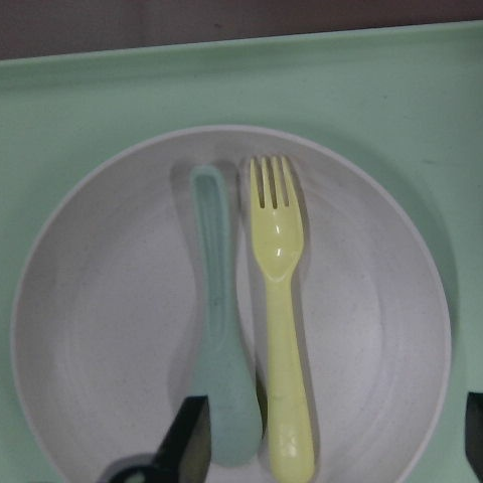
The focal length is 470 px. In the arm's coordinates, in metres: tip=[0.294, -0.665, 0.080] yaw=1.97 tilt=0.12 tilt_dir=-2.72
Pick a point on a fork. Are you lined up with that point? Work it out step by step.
Fork: pixel (282, 332)
Where the gripper would land: (327, 360)
Error right in the picture: about -0.021 m
Error up in the picture: about 0.017 m
Picture right, in the arm's axes = (cos(yaw), sin(yaw)) = (cos(1.97), sin(1.97)) = (-0.389, 0.921)
Picture up, in the arm's axes = (-sin(yaw), cos(yaw)) = (-0.921, -0.389)
Move = error right * picture right + error up * picture up = -0.021 * (-0.389, 0.921) + 0.017 * (-0.921, -0.389) = (-0.007, -0.026) m
Target = tip + move = (0.294, -0.665) + (-0.007, -0.026) = (0.287, -0.691) m
Distance to move = sqrt((-0.007)^2 + (-0.026)^2) = 0.027 m
Lined up (within 0.02 m)? 0.027 >= 0.02, so no
